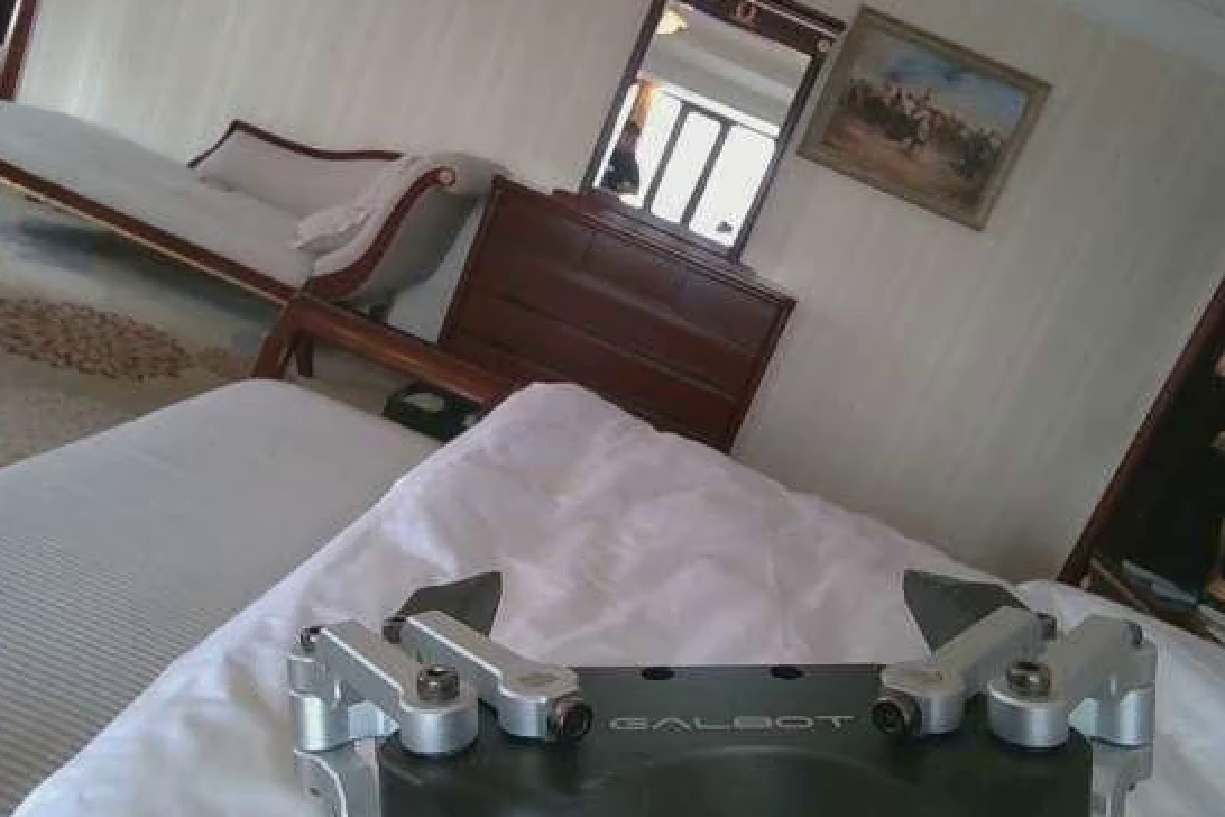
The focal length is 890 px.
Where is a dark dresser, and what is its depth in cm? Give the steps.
Position in the image: (579, 295)
Endpoints: (470, 259), (766, 365)
Size in the image = √((766 - 470)² + (365 - 259)²) = 314 px
True size ≈ 111.2 cm
Distance from the camera = focal length · true size / size in the image = 890 · 111.2 / 314 = 315.2 cm
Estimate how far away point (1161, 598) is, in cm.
224.5
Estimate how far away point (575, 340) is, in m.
3.166
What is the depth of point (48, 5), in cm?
348.8
